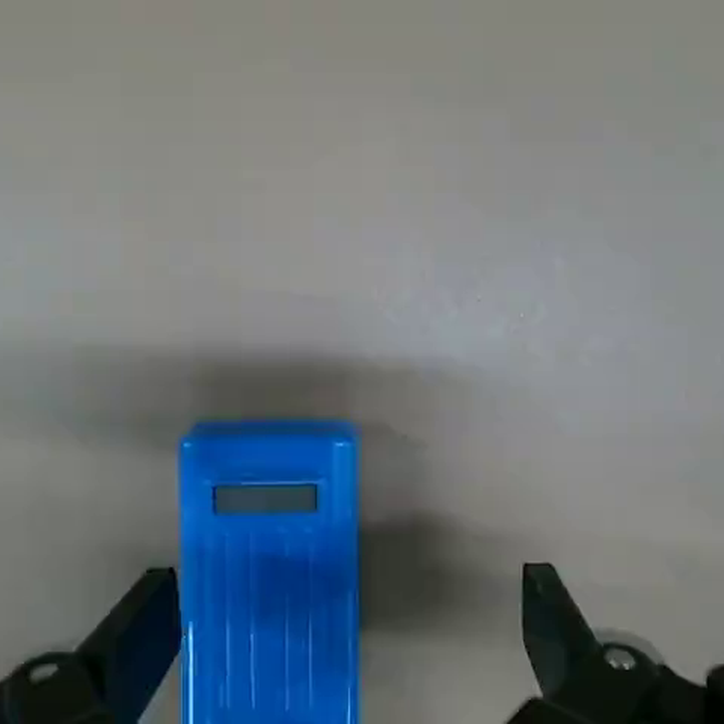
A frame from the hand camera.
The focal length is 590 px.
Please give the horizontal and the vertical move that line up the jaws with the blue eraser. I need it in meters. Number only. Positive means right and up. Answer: -0.026, +0.009
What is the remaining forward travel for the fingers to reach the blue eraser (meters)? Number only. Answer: 0.015
